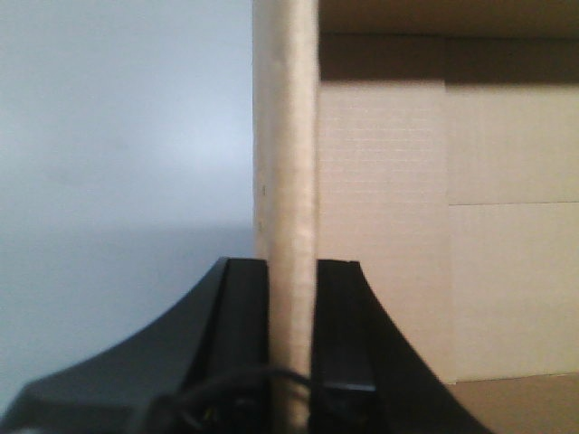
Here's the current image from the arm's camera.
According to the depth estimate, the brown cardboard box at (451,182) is 32.3 centimetres from the camera.
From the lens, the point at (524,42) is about 35.5 centimetres away.
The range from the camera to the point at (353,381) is 7.2 centimetres.
